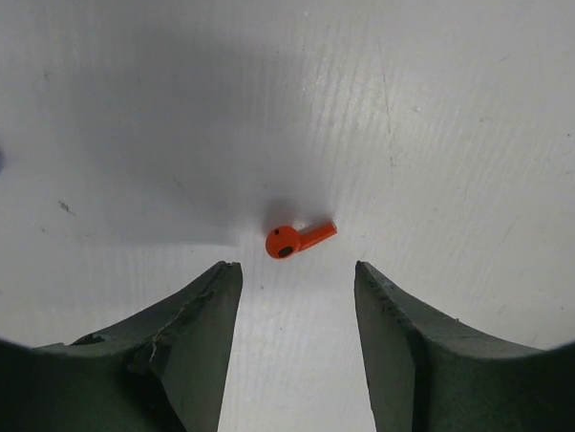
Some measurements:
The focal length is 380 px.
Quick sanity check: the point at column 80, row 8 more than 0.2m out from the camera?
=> no
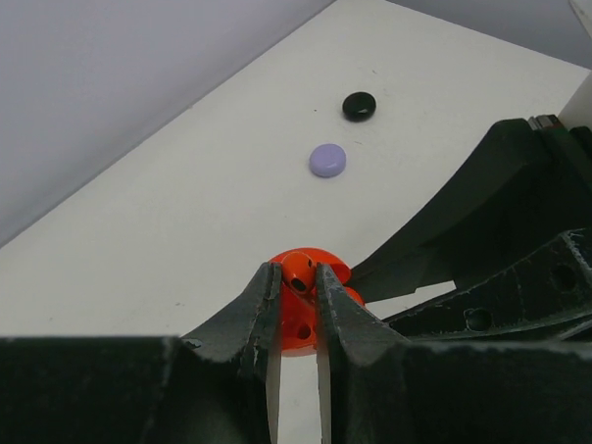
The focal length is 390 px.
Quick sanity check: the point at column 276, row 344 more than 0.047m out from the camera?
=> yes
